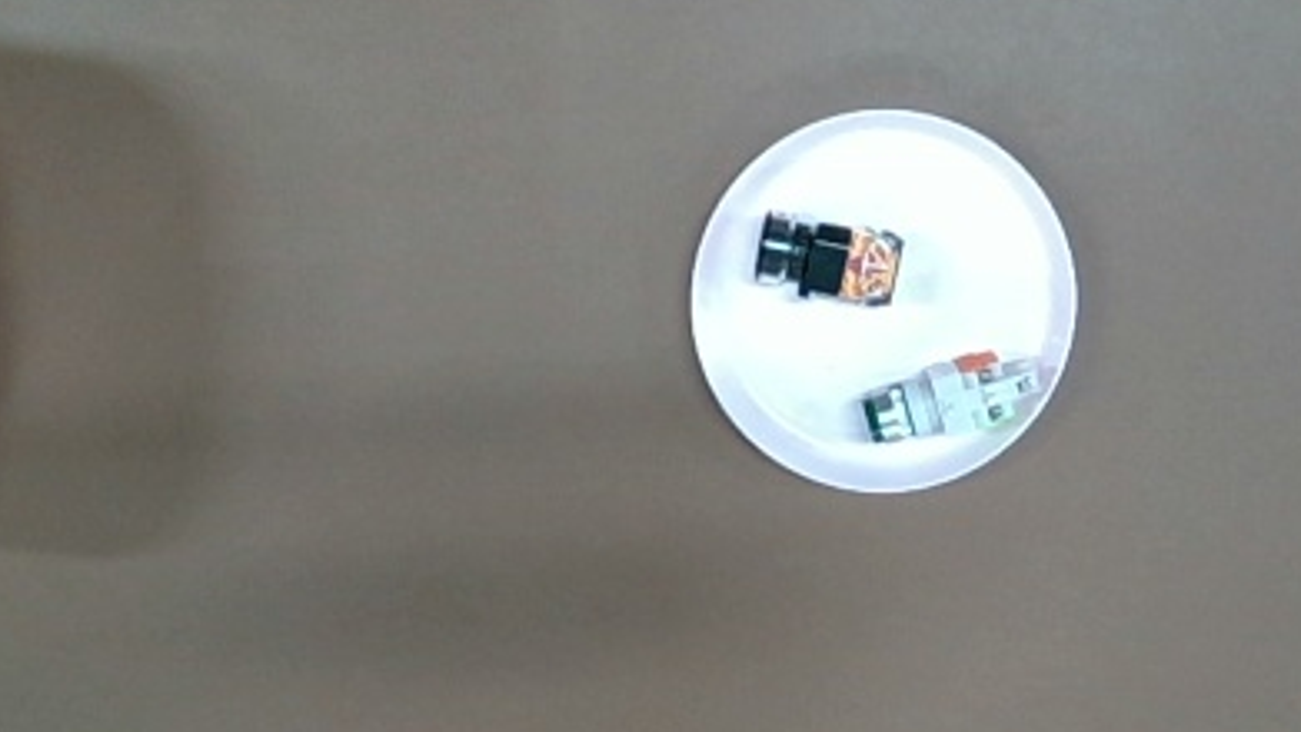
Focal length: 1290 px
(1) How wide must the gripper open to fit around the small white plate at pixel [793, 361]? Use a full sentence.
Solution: The physical width of the small white plate at pixel [793, 361] comes out to 18.6 cm.
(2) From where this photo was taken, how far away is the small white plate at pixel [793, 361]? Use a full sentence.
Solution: In camera coordinates, the small white plate at pixel [793, 361] has a depth of 63.9 cm.
